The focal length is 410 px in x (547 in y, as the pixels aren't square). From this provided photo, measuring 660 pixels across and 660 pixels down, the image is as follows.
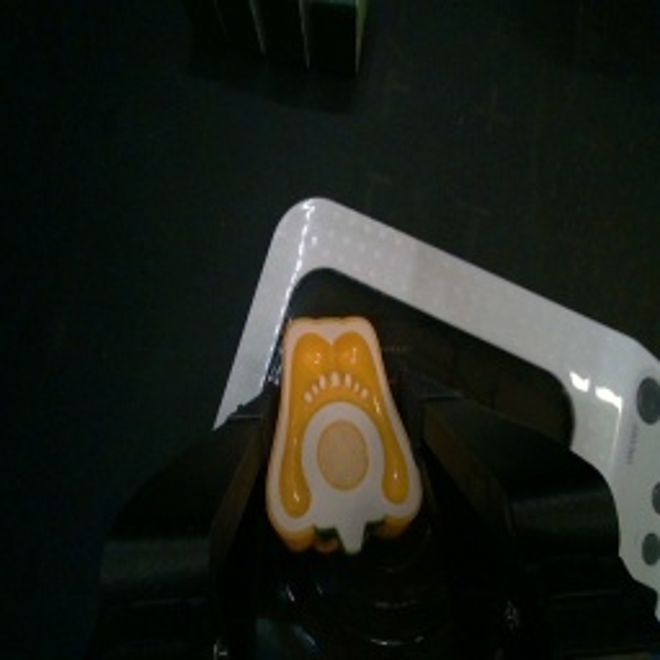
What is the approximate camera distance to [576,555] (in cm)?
7.2

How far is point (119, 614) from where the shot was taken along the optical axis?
6.8 cm

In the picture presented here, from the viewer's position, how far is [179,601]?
0.069 m

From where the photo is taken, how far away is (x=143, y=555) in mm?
69

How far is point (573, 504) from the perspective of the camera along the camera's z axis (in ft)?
0.239

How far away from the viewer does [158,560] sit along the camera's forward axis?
6.9cm
